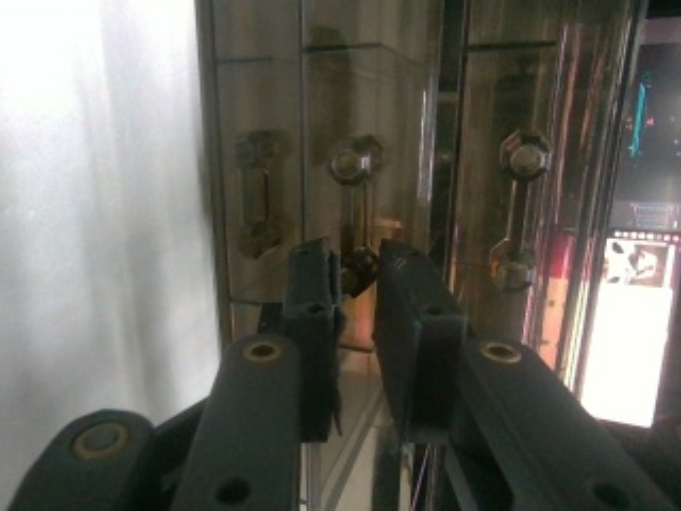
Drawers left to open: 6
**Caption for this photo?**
Gripper facing clear drawers

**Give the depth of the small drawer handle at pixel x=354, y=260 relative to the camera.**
0.101 m.

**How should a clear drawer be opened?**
Grip its handle gently and pull it straight out without twisting.

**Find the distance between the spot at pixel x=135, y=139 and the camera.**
0.108 m.

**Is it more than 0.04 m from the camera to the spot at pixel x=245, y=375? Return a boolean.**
True

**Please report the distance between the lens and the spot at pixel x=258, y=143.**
0.105 m.

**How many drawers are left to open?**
There are 6 drawers left to open.

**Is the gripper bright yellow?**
No, it's dark.

